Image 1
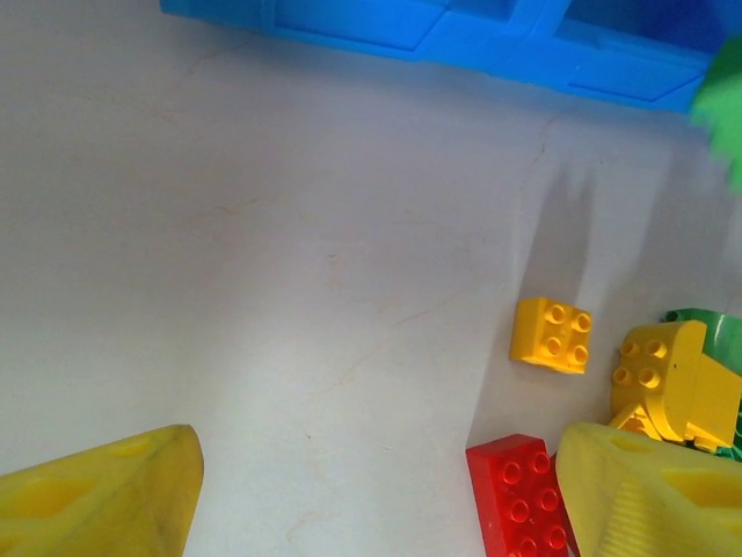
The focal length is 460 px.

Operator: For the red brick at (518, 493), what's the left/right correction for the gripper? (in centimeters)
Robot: right 6.3 cm
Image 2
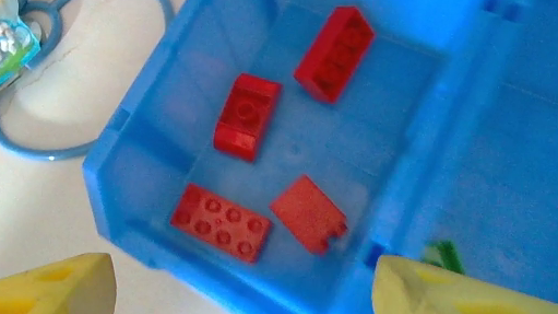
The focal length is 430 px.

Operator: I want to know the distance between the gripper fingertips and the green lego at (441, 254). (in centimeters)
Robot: roughly 20.7 cm
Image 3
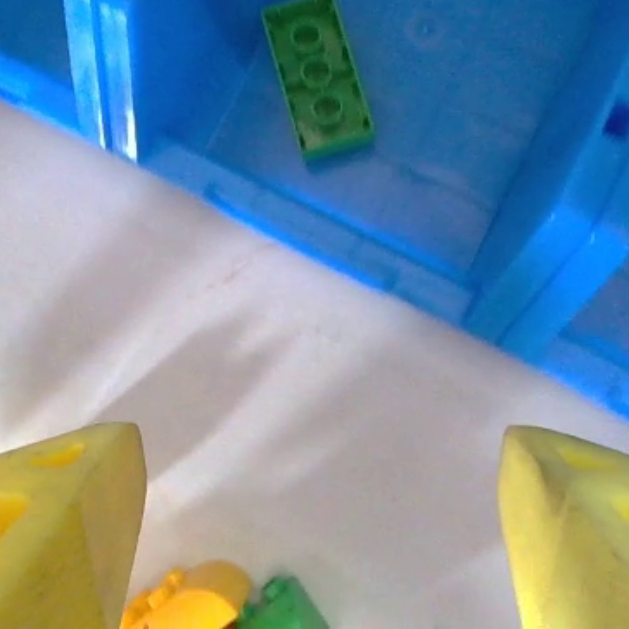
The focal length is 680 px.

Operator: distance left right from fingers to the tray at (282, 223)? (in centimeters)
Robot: left 1.4 cm
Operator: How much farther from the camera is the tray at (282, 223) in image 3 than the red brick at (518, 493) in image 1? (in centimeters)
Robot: 4.1 cm
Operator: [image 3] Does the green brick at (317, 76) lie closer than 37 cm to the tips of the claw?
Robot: yes
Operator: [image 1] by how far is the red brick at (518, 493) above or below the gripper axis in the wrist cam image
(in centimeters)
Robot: down 10.1 cm
